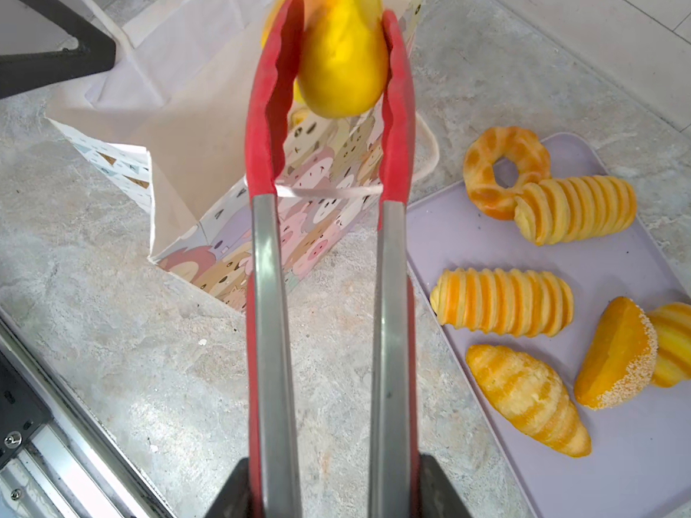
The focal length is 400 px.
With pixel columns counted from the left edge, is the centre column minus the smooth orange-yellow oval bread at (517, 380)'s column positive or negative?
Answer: Negative.
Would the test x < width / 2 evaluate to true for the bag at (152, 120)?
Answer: Yes.
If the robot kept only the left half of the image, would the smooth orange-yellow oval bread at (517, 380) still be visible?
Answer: No.
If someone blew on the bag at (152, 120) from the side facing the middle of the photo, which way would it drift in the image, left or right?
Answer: Left.
